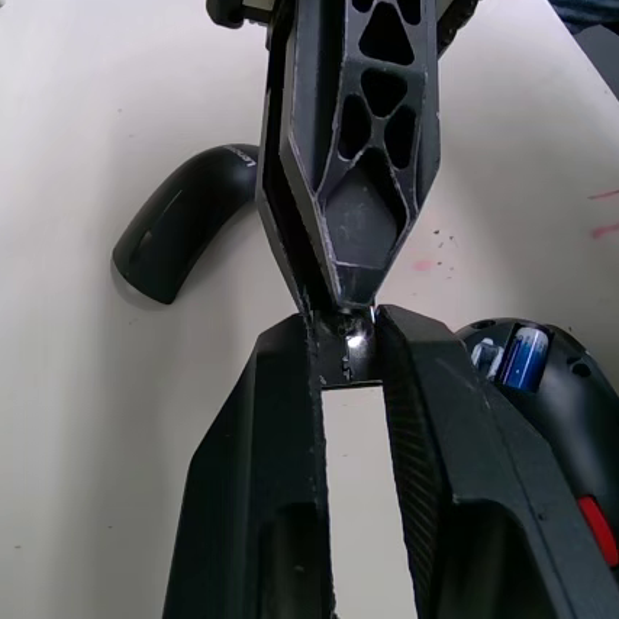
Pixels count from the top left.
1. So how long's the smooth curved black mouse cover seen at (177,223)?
9.4 cm
